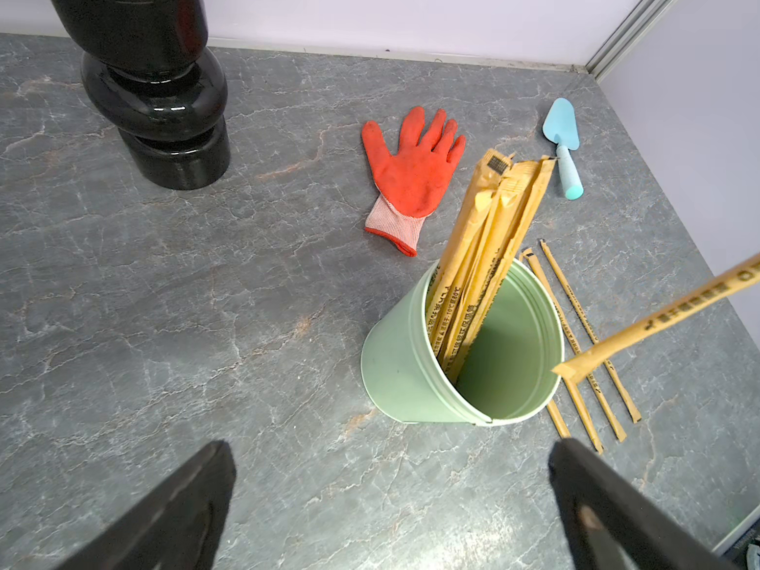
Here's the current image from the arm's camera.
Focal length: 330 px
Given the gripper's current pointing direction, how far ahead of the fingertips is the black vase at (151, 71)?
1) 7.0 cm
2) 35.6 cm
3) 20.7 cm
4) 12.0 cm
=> 3
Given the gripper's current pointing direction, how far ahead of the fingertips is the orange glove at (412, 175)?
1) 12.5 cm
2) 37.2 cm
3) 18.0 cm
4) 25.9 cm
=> 2
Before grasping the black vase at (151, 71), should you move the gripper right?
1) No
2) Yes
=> 1
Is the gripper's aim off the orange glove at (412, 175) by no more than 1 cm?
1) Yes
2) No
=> 2
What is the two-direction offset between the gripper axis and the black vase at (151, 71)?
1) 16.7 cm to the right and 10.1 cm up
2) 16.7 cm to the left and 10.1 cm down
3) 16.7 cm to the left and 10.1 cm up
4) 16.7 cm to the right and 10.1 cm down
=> 3
